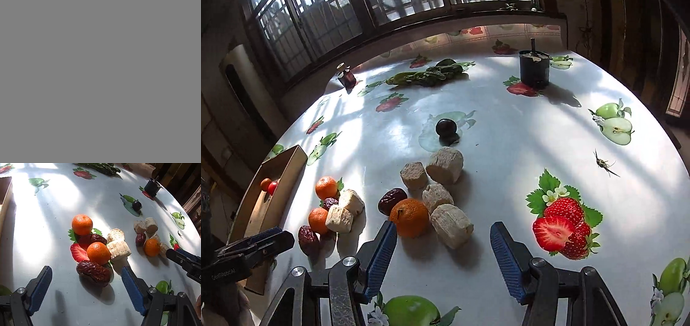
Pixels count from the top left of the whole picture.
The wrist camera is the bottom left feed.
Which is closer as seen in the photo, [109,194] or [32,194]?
[32,194]

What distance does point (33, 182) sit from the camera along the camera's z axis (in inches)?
7.99

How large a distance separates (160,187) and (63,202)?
40.1 centimetres

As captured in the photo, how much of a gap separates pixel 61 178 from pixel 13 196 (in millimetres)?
134

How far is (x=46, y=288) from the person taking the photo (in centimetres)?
9.0

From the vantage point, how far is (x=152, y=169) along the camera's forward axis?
0.55 m

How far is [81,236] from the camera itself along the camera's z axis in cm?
17.5

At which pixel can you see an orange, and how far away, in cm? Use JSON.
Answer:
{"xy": [98, 253], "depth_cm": 14.4}

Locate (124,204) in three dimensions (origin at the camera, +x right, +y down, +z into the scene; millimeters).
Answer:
(65, -101, 275)

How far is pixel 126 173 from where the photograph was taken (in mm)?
454

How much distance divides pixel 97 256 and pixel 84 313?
76 mm

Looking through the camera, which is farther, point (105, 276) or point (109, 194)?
point (109, 194)

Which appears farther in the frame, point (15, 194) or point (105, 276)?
point (15, 194)

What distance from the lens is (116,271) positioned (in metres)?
0.17

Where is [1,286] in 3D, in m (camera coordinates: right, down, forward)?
(-0.119, 0.056, 0.092)

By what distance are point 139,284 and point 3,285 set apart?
15.1 cm

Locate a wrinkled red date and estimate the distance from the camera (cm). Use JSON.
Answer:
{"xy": [93, 273], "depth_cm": 12.7}

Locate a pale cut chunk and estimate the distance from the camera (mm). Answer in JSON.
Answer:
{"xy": [119, 249], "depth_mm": 158}

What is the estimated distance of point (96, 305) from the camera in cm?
13.2

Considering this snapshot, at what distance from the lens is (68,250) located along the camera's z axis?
0.16 metres
